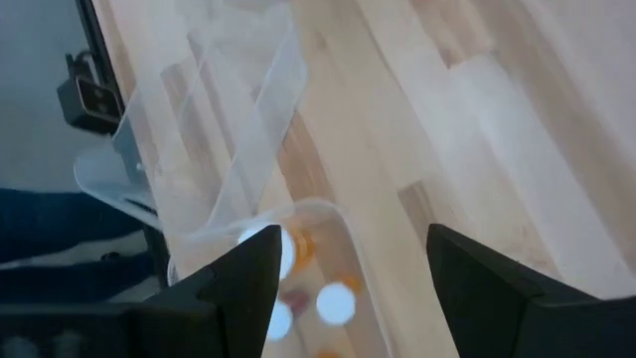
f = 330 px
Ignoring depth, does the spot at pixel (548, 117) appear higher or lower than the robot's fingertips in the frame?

higher

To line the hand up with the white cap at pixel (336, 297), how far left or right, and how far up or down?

2 millimeters left, then 99 millimeters down

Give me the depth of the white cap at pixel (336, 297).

approximately 223 millimeters

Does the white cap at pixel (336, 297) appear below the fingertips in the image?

yes

